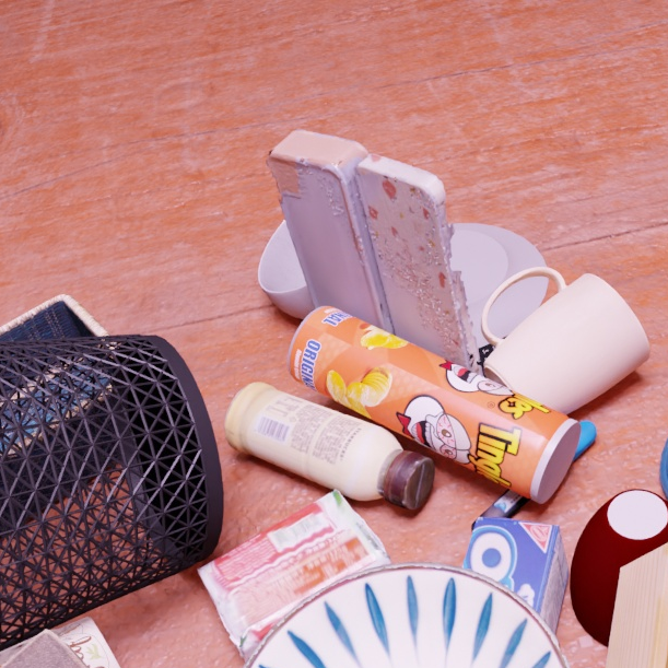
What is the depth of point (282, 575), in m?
0.662
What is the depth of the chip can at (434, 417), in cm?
71.6
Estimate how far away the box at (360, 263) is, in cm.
73.3
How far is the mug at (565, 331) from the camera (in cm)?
74.9
